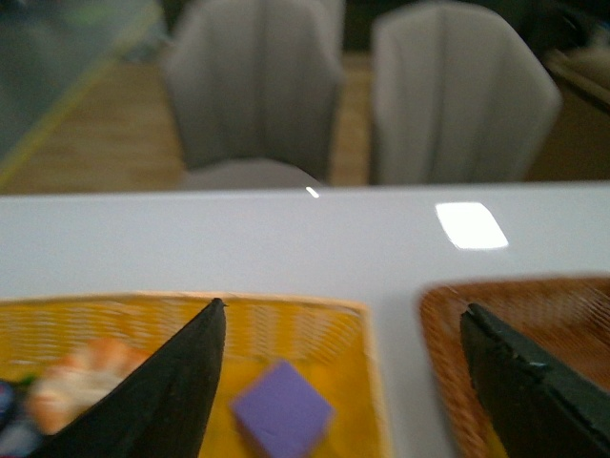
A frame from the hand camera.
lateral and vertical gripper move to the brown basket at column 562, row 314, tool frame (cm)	right: 27.4 and down: 21.3
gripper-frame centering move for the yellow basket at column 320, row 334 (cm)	right: 0.7 and down: 19.7
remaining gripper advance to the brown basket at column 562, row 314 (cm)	23.6
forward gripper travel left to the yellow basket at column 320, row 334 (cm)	19.1
